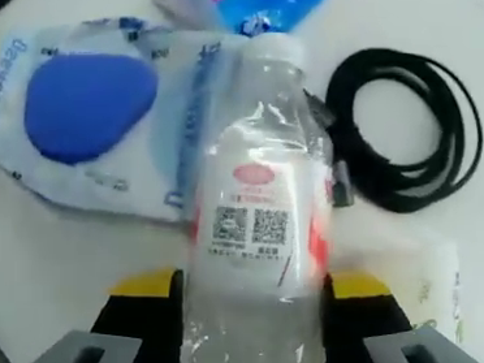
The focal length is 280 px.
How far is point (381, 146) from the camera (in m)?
0.151
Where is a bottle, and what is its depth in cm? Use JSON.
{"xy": [262, 221], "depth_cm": 8.9}
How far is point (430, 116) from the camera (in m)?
0.156
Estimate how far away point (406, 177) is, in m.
0.135
